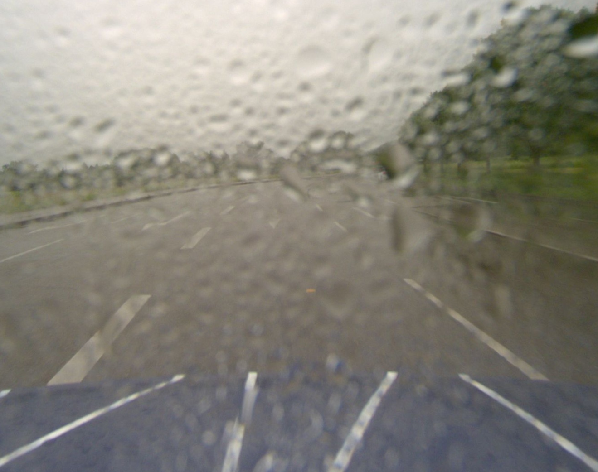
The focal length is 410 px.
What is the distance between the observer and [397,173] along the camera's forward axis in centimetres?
3992

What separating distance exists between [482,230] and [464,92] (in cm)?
2798

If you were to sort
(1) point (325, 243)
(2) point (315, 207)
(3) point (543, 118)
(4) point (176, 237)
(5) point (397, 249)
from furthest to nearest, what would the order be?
(3) point (543, 118) > (2) point (315, 207) > (4) point (176, 237) > (1) point (325, 243) > (5) point (397, 249)

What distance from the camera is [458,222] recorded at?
12540 mm

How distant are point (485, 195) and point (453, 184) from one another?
5871mm

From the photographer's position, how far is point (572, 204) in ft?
56.2

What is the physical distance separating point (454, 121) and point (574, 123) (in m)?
20.3

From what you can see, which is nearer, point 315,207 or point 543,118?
point 315,207

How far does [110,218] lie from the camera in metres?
14.8

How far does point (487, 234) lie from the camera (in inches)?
409

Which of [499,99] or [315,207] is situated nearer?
[315,207]

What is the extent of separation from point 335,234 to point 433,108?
4701cm

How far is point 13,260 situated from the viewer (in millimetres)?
8045

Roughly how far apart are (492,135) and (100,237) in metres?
39.7

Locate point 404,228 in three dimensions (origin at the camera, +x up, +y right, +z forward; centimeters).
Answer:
(26, 268, 1128)

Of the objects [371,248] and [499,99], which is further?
[499,99]

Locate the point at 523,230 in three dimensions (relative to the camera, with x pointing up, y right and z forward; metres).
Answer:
(0.22, 5.37, 10.85)

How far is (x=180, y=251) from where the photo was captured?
27.7 ft

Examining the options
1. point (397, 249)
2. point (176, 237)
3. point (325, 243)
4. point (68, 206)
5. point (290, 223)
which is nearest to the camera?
point (397, 249)

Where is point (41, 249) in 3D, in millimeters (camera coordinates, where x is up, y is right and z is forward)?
(-327, -6111, 9317)

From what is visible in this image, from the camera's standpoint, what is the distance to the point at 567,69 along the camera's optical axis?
867 inches

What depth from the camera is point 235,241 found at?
9.41m

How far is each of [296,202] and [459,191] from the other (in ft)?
47.5
